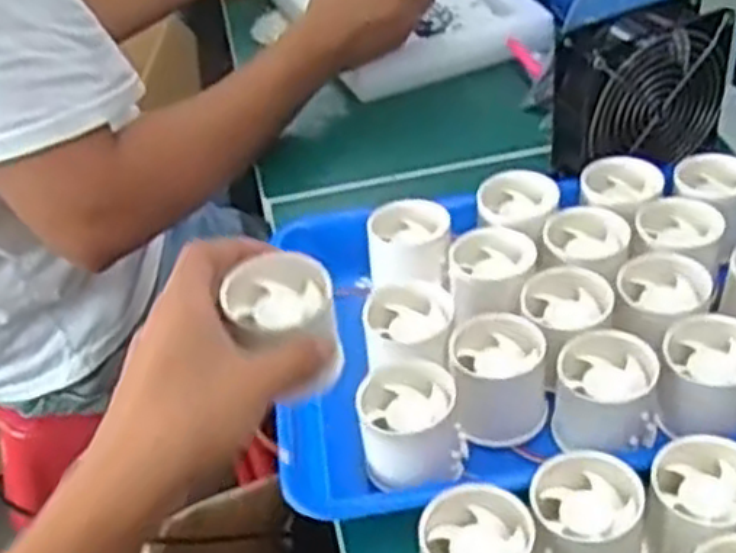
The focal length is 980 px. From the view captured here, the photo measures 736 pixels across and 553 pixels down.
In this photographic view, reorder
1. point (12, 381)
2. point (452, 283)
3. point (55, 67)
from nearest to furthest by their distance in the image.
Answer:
point (452, 283) → point (55, 67) → point (12, 381)

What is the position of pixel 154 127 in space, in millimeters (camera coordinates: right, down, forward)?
(-153, -107, 709)

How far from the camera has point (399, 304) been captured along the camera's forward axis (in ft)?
1.87

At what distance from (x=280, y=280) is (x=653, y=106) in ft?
1.07

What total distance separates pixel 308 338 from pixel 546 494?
0.14 metres

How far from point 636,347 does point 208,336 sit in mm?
240

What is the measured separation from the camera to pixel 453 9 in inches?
36.42

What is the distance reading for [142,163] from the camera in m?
0.70

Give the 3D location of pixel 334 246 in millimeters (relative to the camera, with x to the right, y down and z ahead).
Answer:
(-22, -20, 659)

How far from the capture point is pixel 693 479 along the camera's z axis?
45.9cm

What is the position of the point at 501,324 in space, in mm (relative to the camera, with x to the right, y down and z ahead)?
(74, 27, 544)

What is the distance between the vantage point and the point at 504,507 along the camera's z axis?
0.45 meters

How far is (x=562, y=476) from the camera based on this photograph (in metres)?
0.47

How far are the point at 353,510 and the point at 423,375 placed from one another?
7.9 centimetres

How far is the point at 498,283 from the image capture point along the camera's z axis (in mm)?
574

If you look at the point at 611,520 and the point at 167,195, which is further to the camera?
the point at 167,195

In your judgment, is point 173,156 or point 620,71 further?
point 173,156

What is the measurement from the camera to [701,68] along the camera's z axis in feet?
2.19

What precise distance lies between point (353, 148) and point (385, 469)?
0.39 metres

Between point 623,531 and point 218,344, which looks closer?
point 218,344

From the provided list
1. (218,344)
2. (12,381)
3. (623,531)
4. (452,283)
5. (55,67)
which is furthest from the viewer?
(12,381)

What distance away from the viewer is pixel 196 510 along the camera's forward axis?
2.982 feet

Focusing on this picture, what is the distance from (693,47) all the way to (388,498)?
1.268 feet
